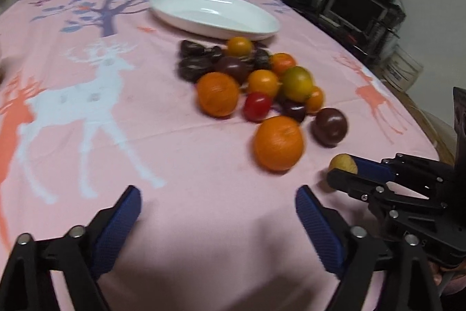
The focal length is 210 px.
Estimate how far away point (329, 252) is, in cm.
6.8
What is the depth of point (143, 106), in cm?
19.1
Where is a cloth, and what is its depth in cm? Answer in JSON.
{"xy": [219, 266], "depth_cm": 11.5}
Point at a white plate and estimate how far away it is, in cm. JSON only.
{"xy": [211, 14], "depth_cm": 38.8}
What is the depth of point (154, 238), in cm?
11.9
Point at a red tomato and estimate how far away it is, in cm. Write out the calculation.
Location: (257, 104)
Opposite edges: (252, 121), (262, 92)
Span in the image = sqrt((262 - 252)^2 + (121 - 92)^2) = 31 px
Real span: about 2.9 cm
Distance from the camera = focal length * real span / span in the image = 210 * 2.9 / 31 = 19.6 cm
